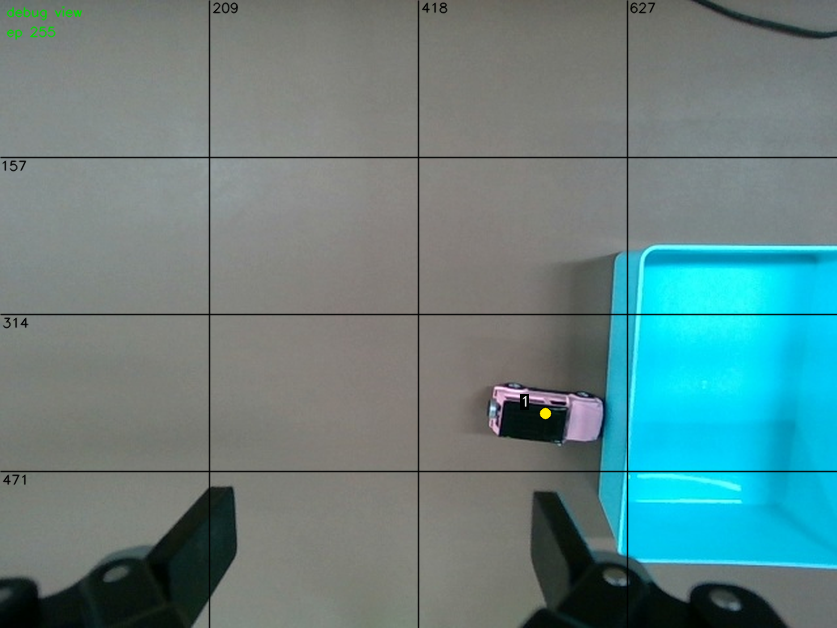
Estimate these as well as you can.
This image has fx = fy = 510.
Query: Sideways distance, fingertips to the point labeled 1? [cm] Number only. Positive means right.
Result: 14.7
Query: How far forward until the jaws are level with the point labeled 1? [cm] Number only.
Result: 36.9
